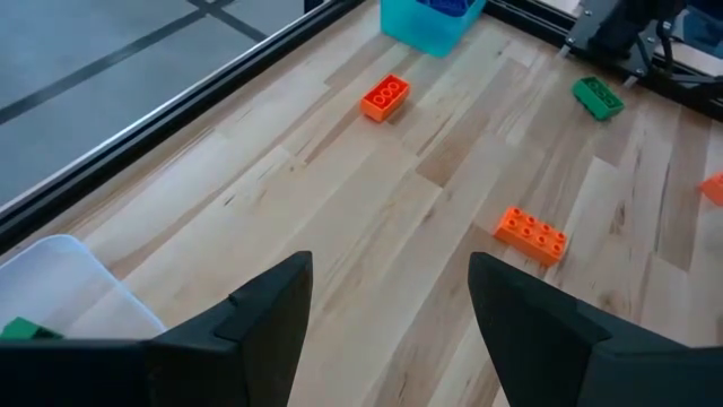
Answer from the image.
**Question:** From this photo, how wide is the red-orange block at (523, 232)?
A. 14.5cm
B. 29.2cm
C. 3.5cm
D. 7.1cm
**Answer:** C. 3.5cm

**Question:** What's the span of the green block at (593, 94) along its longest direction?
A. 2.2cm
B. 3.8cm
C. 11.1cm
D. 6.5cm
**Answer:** D. 6.5cm

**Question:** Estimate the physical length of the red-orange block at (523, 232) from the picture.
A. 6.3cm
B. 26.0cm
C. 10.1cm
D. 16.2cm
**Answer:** A. 6.3cm

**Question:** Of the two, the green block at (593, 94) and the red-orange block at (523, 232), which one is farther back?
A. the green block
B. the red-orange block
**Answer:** A. the green block

